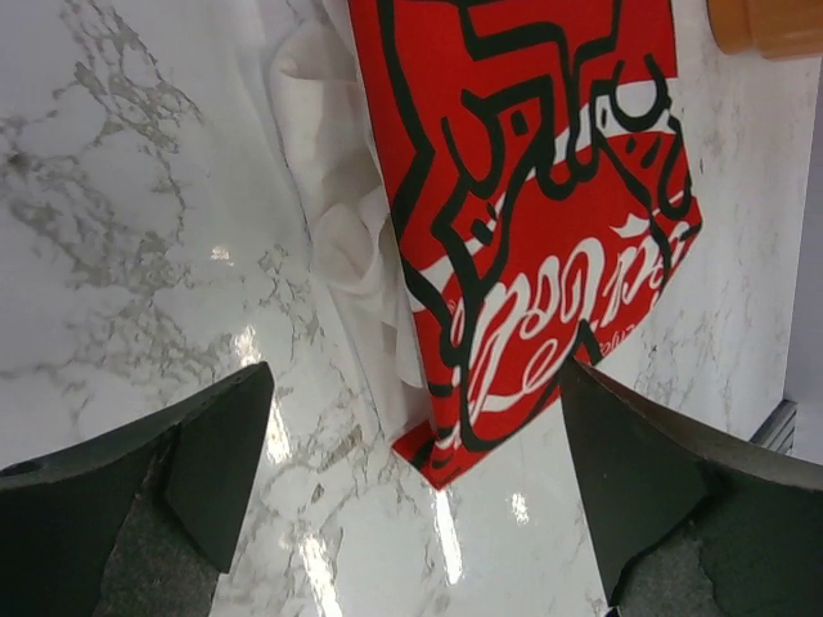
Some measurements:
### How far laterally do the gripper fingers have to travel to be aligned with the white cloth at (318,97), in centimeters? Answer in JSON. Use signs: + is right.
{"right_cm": -3.5}

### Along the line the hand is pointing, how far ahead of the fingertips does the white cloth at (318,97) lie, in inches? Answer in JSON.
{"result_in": 3.8}

